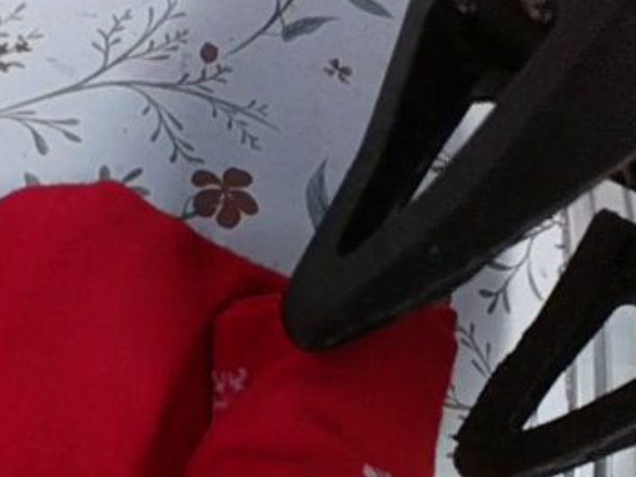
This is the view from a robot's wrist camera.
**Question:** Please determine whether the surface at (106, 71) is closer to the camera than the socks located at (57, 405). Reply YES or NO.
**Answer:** NO

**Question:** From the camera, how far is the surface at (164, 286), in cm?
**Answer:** about 11.7 cm

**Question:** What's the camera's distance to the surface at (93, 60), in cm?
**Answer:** about 14.9 cm

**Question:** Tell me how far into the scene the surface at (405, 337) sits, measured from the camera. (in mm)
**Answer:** about 112 mm

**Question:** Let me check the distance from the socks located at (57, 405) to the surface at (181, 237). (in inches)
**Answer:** about 1.7 in

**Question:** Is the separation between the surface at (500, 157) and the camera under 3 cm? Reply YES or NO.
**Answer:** NO

